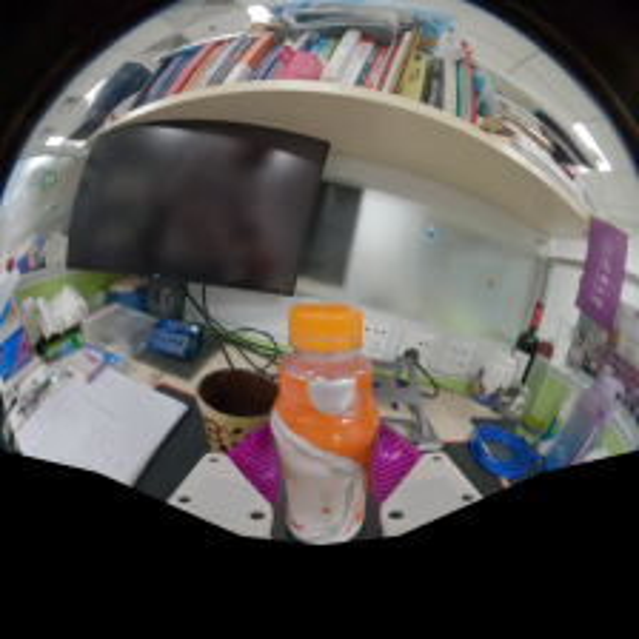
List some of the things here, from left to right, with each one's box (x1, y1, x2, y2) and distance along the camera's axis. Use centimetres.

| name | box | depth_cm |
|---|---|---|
| black monitor | [68, 120, 328, 294] | 38.3 |
| clear plastic container | [83, 302, 157, 371] | 33.9 |
| blue package | [148, 320, 203, 359] | 42.6 |
| brown paper cup | [197, 368, 277, 454] | 27.5 |
| clear plastic bottle | [271, 305, 379, 545] | 10.1 |
| gray metal stand | [371, 357, 442, 451] | 44.5 |
| dark wine bottle | [513, 302, 545, 382] | 45.8 |

